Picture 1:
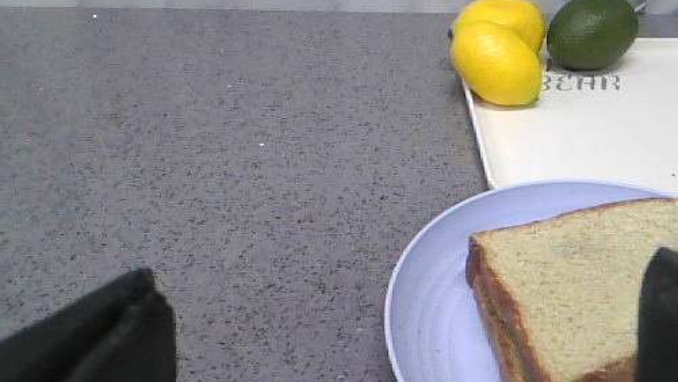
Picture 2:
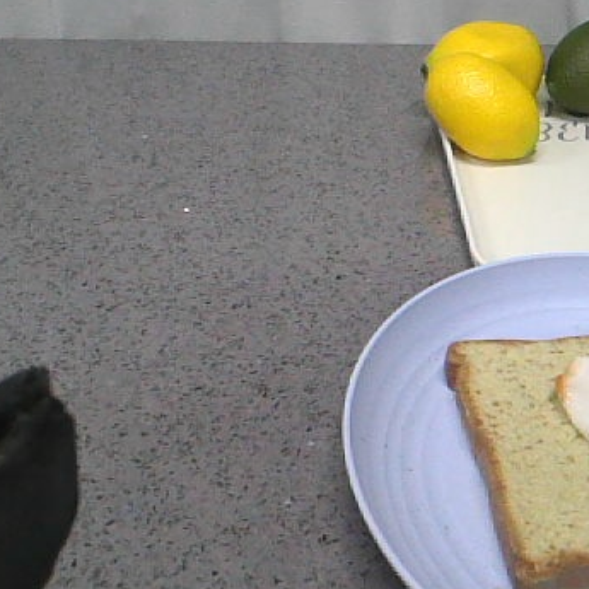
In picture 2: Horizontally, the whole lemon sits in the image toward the right.
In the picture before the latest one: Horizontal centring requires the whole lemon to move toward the left.
